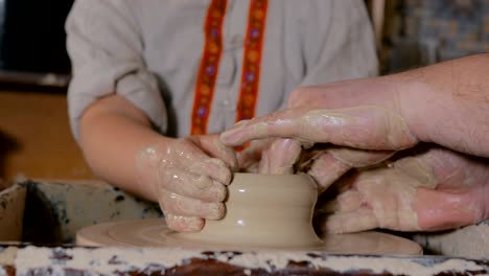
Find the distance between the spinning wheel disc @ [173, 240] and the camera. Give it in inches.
33.6 inches.
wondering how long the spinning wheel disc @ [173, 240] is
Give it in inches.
11.8 inches.
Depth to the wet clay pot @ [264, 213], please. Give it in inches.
33.6 inches.
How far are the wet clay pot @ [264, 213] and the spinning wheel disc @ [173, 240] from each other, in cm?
8.0 centimetres.
